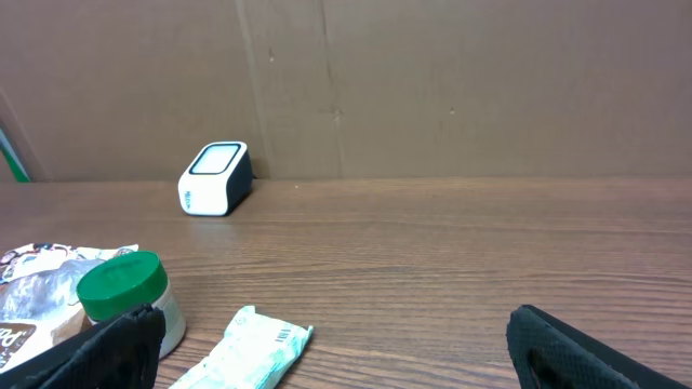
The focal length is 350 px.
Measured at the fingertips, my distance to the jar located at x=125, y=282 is 27.4 centimeters.
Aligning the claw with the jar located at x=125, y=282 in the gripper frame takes 18.4 centimeters to the left and 12.0 centimeters down.
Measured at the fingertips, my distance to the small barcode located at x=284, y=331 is 23.8 centimeters.
